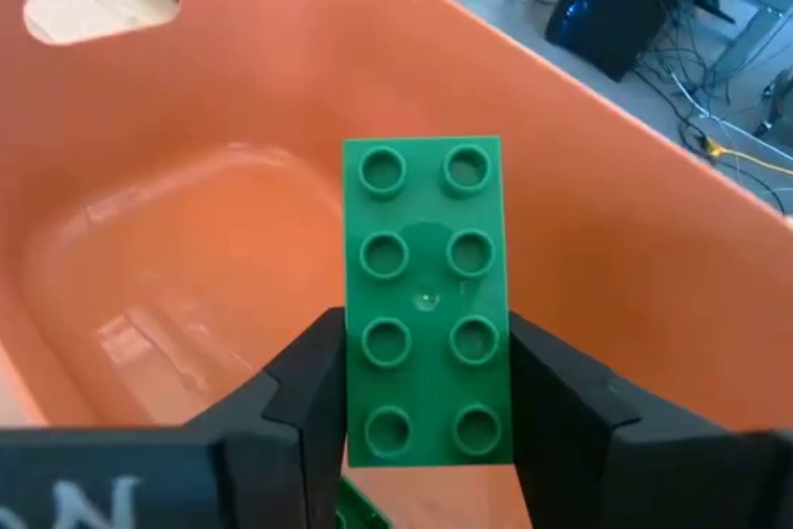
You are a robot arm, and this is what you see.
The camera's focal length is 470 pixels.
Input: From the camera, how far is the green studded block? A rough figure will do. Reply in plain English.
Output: Looking through the camera, the green studded block is about 10 centimeters away.
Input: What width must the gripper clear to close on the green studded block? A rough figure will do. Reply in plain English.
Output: A gripper closing on the green studded block needs an opening of about 3 centimeters.
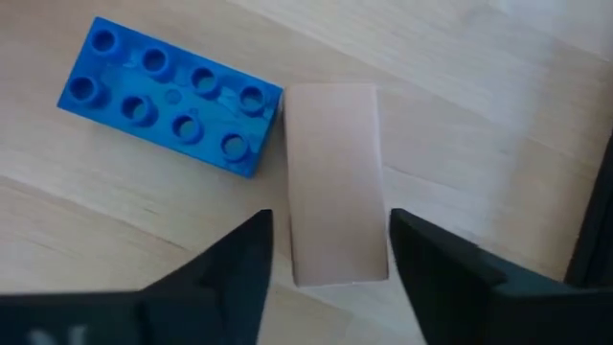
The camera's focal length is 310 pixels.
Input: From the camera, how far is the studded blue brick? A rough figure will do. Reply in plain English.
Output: Looking through the camera, the studded blue brick is about 10 centimeters away.
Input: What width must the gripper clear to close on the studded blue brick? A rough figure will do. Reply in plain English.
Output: A gripper closing on the studded blue brick needs an opening of about 3 centimeters.
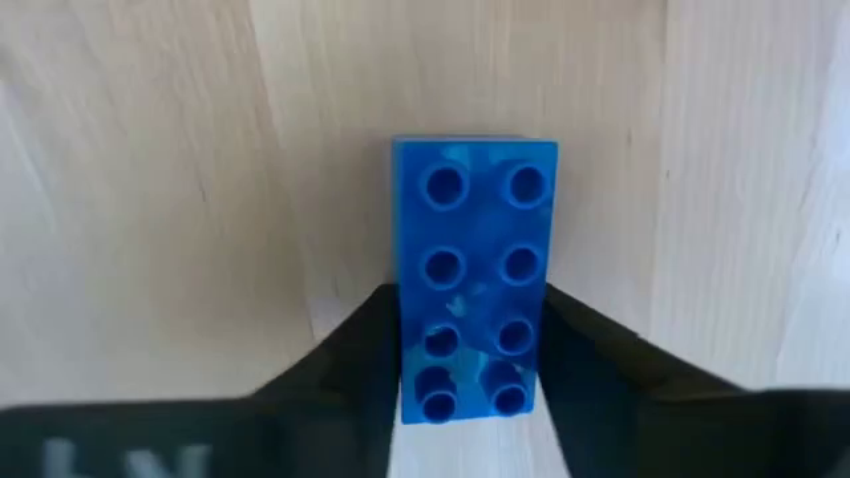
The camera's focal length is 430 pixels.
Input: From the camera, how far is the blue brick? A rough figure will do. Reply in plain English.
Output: Looking through the camera, the blue brick is about 9 centimeters away.
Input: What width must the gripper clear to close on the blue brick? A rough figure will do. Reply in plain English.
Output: A gripper closing on the blue brick needs an opening of about 3 centimeters.
